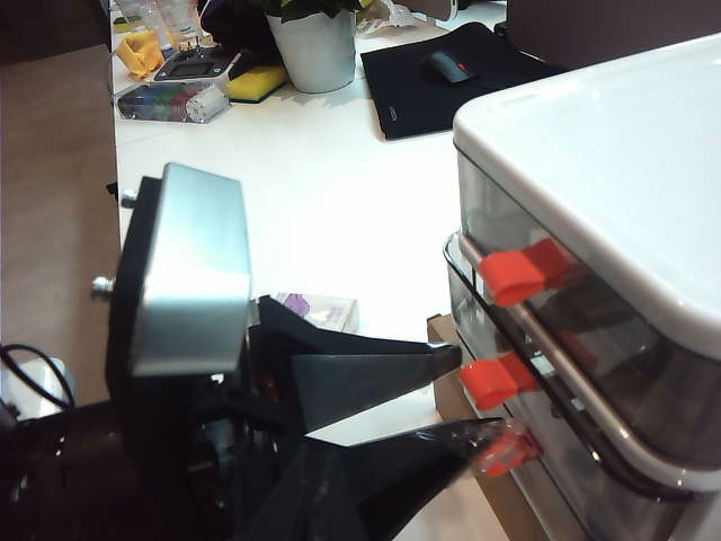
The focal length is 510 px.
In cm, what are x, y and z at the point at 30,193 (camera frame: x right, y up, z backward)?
(-157.7, 35.4, -241.5)

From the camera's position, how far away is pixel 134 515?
147 millimetres

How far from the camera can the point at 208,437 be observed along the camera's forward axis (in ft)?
0.528

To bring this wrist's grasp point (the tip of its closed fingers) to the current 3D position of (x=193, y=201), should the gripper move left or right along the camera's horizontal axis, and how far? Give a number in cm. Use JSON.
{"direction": "left", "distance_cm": 3.5}

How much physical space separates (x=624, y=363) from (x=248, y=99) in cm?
89.6

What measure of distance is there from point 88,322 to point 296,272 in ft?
4.610

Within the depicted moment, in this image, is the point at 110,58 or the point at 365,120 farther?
the point at 110,58

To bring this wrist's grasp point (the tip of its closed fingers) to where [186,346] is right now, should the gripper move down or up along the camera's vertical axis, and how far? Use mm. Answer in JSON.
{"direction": "up", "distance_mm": 20}

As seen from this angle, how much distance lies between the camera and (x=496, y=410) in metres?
0.227

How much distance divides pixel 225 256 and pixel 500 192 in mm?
90

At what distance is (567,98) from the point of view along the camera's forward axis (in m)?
0.177

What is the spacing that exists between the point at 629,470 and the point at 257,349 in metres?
0.130

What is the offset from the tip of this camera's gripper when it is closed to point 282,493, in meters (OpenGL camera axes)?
(-0.005, 0.001, 0.012)

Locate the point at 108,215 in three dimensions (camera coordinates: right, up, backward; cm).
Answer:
(-108.9, 22.3, -217.1)

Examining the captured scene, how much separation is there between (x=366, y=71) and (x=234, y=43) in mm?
284

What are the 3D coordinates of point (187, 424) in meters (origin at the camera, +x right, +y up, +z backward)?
(-0.056, -0.049, -0.162)

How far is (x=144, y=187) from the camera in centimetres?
13.1

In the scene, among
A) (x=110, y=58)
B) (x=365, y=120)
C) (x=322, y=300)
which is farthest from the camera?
(x=110, y=58)

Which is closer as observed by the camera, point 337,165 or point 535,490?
point 535,490

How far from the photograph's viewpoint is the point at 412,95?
0.785m

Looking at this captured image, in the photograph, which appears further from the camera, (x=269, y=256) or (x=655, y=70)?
(x=269, y=256)

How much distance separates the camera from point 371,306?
1.553 feet

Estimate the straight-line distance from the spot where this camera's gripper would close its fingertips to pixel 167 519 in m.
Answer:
0.075

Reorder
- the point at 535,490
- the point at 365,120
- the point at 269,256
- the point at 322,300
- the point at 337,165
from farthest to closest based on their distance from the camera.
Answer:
the point at 365,120 → the point at 337,165 → the point at 269,256 → the point at 322,300 → the point at 535,490

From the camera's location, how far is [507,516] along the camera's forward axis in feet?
0.941

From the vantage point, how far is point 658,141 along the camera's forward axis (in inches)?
5.88

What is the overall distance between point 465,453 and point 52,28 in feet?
13.920
